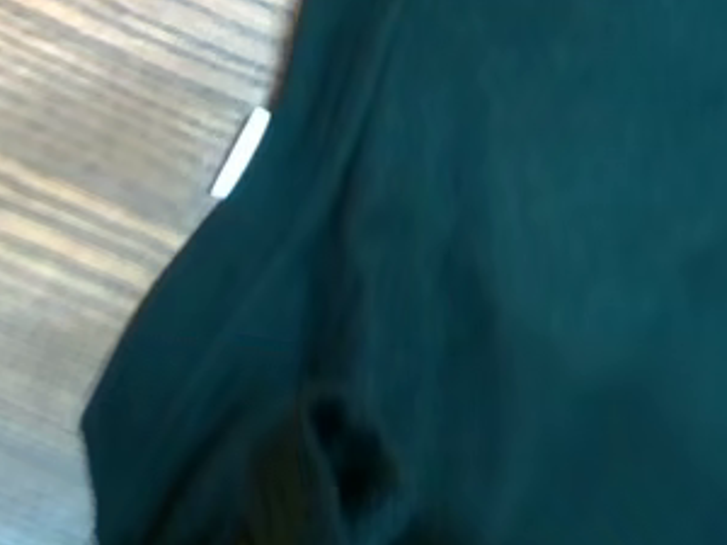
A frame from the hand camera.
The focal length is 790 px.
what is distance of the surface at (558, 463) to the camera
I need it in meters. Depth: 0.229 meters.
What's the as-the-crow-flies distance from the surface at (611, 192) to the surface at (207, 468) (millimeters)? They're about 137 millimeters apart.
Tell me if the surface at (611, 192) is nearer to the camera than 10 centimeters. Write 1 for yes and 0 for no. 0
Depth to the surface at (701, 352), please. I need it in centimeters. It's 23.6 centimeters away.
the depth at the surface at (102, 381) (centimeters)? Depth: 21.4 centimeters.
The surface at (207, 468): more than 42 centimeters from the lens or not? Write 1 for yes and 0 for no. 0
